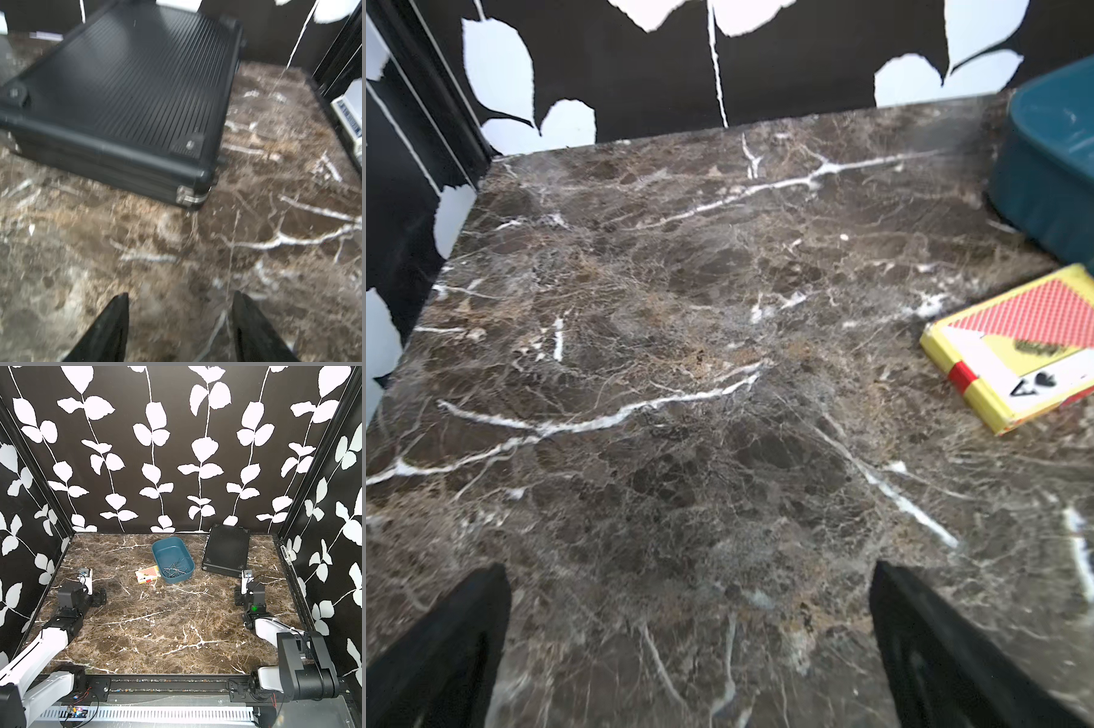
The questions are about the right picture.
Q: lateral offset of the small red-and-white card box seen at (x=1044, y=347) from the end effector's fingertips. Give it in centimetres. That's 19.8 centimetres right.
How much more must the gripper move forward for its fingers to be level with the small red-and-white card box seen at (x=1044, y=347)? Give it in centimetres. The small red-and-white card box seen at (x=1044, y=347) is 14.2 centimetres ahead.
